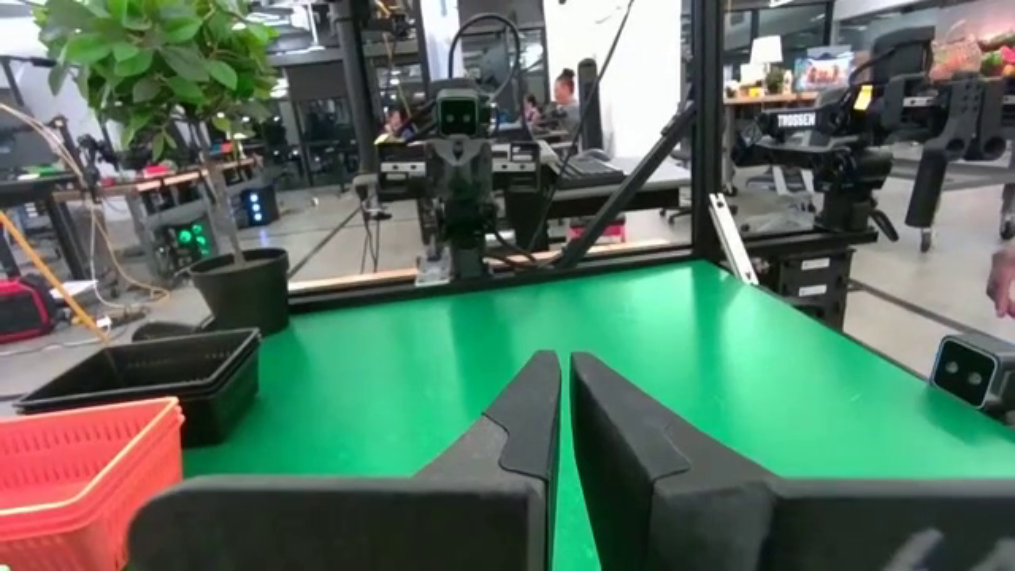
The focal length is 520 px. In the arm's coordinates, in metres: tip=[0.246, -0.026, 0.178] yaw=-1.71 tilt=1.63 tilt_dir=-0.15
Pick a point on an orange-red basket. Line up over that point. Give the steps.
Orange-red basket: pixel (89, 459)
Where the gripper would land: below the picture
Error right in the picture ~ -0.339 m
Error up in the picture ~ 0.224 m
Picture right, in the arm's axes = (cos(yaw), sin(yaw)) = (cos(-1.71), sin(-1.71)) = (-0.139, -0.990)
Picture up, in the arm's axes = (-sin(yaw), cos(yaw)) = (0.990, -0.139)
Move = error right * picture right + error up * picture up = -0.339 * (-0.139, -0.990) + 0.224 * (0.990, -0.139) = (0.269, 0.304) m
Goal = tip + move = (0.246, -0.026) + (0.269, 0.304) = (0.515, 0.278) m
Length of the move = sqrt(0.269**2 + 0.304**2) = 0.406 m
Lined up already (within 0.02 m)? 0.406 >= 0.02, so no
